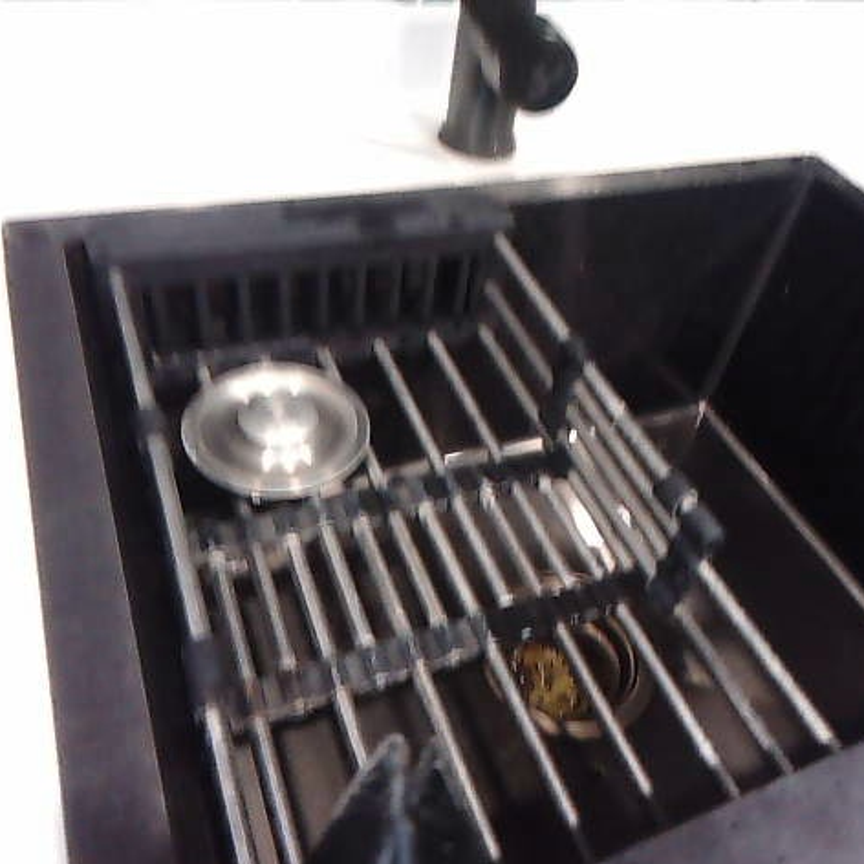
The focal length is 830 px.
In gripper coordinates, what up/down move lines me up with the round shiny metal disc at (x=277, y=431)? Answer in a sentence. The TCP, moving up or down in the end effector's frame to center on the round shiny metal disc at (x=277, y=431), needs to go 104 millimetres down.
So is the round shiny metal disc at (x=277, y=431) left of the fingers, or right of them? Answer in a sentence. To reach the round shiny metal disc at (x=277, y=431), the hand has to go left.
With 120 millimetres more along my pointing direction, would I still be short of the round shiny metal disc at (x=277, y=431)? Yes.
